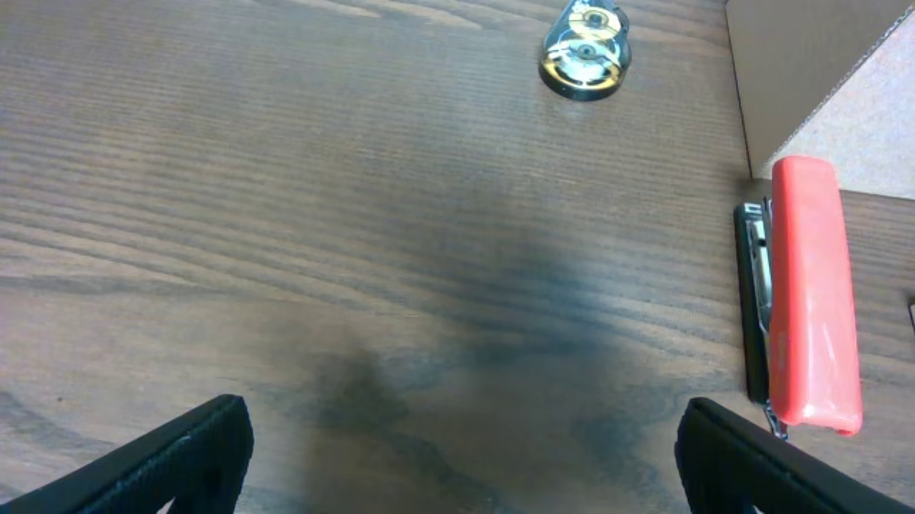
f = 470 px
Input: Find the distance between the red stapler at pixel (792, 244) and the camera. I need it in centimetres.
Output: About 16.4 cm.
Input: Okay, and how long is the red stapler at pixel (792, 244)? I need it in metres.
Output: 0.098 m or so.
